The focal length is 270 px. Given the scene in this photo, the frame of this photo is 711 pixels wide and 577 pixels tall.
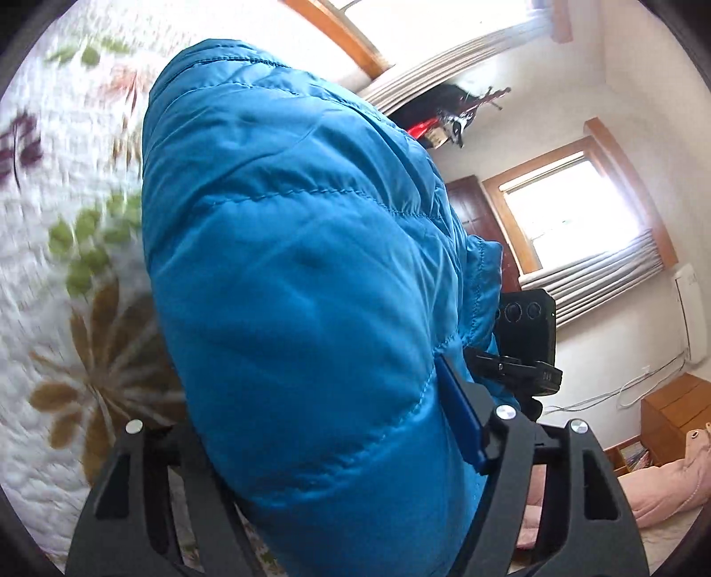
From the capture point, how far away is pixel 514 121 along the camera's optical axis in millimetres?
1836

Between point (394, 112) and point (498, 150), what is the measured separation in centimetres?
105.7

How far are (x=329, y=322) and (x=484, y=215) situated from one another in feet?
8.079

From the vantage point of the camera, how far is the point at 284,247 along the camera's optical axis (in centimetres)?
6.4

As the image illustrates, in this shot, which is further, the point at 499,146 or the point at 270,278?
the point at 499,146

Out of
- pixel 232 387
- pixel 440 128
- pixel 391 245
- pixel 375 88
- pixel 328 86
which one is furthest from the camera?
pixel 440 128

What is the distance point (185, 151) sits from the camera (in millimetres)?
66

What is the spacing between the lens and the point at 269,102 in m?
0.079

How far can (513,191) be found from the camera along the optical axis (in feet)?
7.199

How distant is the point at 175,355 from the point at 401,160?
11.2 cm

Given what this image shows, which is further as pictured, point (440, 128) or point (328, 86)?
point (440, 128)

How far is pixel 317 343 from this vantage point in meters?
0.061

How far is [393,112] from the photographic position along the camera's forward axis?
1858 millimetres

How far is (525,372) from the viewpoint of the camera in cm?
16.0

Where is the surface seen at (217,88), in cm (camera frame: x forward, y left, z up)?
(7.4, 5.5, 7.9)

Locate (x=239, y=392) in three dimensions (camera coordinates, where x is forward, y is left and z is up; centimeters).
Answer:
(5.5, 2.7, -2.3)

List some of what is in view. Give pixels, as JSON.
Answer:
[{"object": "floral quilt", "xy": [66, 310]}]

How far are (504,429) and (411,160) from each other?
11.5 cm
